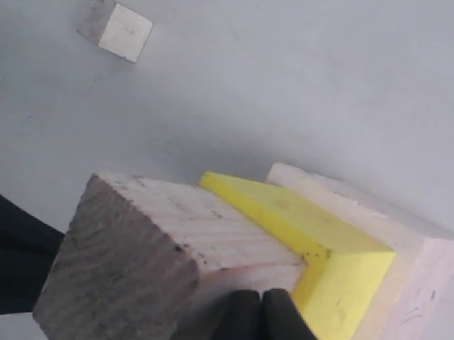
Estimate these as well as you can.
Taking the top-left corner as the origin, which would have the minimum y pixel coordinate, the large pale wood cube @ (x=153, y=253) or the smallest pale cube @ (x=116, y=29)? the smallest pale cube
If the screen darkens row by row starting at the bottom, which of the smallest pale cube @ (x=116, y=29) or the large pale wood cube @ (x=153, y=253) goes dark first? the large pale wood cube
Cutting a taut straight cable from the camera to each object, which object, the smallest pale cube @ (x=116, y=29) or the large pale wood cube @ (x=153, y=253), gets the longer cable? the smallest pale cube
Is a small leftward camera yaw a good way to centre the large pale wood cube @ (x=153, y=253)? yes
